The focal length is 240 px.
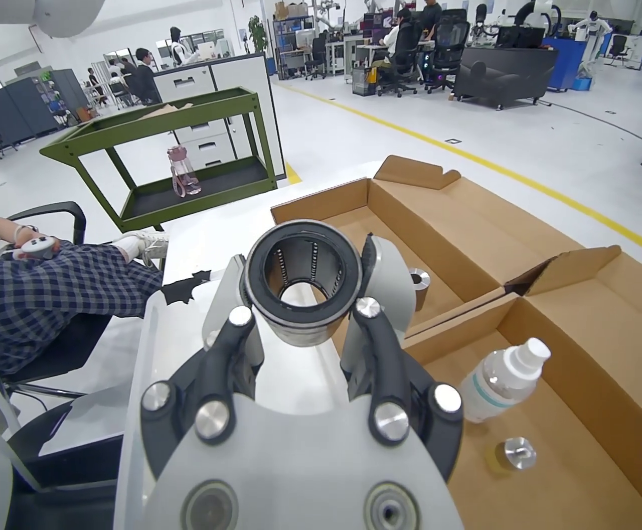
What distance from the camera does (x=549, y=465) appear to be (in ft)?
0.64

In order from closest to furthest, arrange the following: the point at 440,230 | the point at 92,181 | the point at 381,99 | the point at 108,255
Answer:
the point at 440,230 → the point at 108,255 → the point at 92,181 → the point at 381,99

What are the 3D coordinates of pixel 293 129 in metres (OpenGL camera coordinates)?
(-0.244, 1.638, -3.076)

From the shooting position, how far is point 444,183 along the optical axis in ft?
1.81

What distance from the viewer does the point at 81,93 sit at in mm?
4482

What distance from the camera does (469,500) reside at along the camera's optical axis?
19.2cm

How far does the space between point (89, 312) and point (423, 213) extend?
24.32 inches

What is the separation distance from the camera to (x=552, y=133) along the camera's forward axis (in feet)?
7.14

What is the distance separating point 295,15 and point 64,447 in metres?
7.11

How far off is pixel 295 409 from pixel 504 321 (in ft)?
0.90

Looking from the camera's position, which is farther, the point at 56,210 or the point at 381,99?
the point at 381,99

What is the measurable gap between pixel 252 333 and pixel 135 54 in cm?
722.6

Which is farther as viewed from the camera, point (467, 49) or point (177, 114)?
point (467, 49)

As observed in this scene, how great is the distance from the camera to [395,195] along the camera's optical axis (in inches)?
16.90

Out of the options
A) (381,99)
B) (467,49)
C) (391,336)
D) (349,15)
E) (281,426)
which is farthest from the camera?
(349,15)

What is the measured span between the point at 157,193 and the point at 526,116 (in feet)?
12.58

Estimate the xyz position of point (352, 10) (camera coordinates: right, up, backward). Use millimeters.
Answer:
(850, 5050, -4591)

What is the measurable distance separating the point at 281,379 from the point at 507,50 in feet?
13.19

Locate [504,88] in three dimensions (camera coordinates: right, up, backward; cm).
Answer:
(233.9, 202.8, -266.1)

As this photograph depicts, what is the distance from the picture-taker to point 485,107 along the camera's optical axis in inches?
116.31

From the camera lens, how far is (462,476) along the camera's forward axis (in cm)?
20.5

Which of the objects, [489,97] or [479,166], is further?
[489,97]

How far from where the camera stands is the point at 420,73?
154.16 inches
